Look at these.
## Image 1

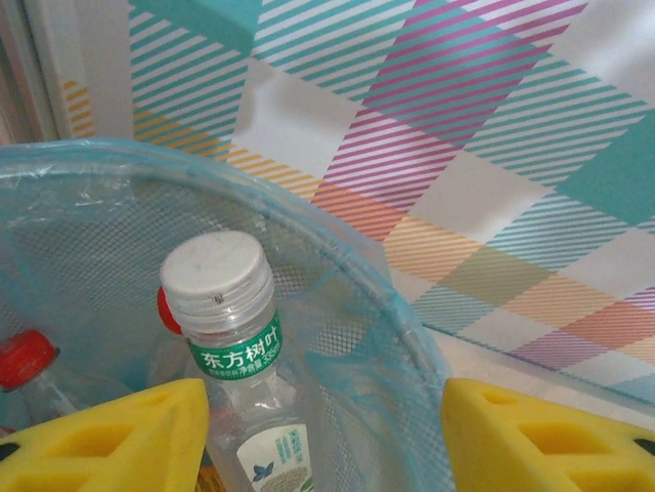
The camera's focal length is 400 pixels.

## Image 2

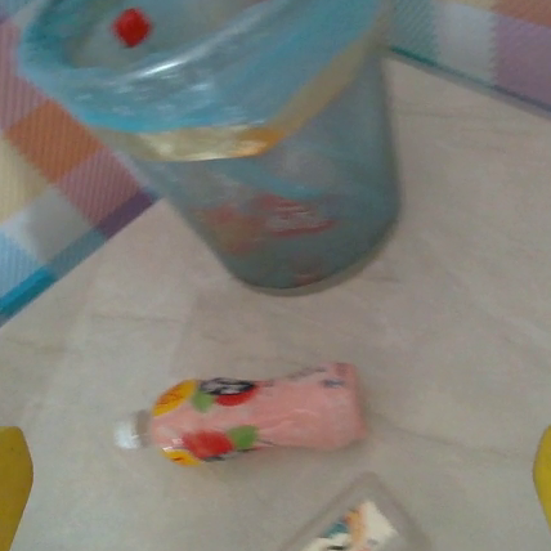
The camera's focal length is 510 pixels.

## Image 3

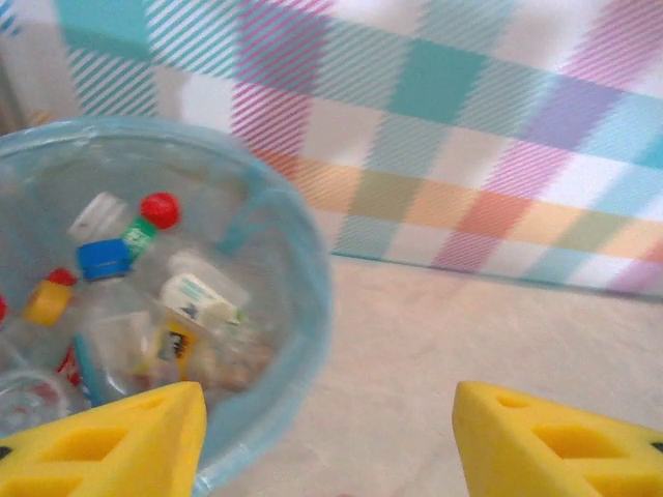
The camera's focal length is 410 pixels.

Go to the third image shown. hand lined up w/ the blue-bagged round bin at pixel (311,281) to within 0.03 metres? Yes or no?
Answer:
no
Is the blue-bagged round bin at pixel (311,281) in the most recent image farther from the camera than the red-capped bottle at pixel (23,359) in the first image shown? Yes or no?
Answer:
yes
